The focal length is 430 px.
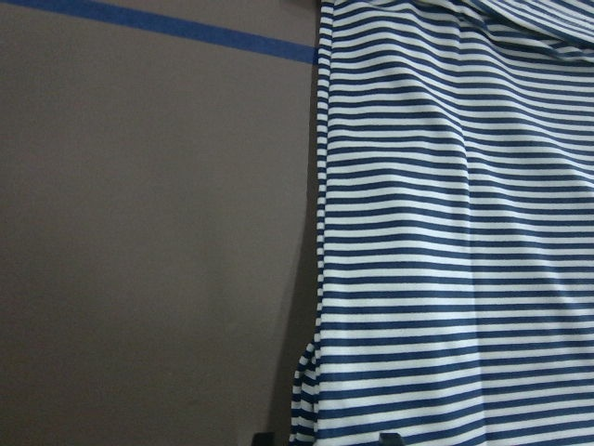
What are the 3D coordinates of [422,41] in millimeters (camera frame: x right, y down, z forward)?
(71, -104, 245)

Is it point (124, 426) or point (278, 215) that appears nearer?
point (124, 426)

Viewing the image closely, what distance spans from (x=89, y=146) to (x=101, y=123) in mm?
12

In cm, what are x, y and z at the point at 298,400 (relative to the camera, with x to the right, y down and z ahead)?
(0.0, 7.4, 18.3)

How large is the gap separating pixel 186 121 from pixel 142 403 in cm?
12.3

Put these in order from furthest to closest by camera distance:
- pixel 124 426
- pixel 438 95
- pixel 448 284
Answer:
pixel 438 95, pixel 448 284, pixel 124 426

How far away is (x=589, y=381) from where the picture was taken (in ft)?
0.720

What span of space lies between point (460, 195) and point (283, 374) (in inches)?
5.06

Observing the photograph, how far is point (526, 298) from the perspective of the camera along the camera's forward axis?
0.223 meters

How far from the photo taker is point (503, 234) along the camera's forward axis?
0.228 m

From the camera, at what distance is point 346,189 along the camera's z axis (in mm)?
209

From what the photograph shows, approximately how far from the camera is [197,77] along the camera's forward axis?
20.8 centimetres

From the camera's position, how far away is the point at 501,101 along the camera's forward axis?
0.809 feet

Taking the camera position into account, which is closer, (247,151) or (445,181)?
(247,151)

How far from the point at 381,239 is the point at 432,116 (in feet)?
0.245

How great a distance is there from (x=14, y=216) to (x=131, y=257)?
48mm

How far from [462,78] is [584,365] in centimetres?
16.7

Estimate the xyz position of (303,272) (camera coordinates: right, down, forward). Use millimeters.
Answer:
(3, 21, 197)

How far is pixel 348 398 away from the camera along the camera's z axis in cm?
18.1

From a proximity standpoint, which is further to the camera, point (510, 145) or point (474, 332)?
point (510, 145)

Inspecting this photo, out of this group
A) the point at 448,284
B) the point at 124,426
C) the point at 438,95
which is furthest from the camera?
the point at 438,95

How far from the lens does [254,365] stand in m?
0.181

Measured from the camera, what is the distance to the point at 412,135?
22.5 centimetres
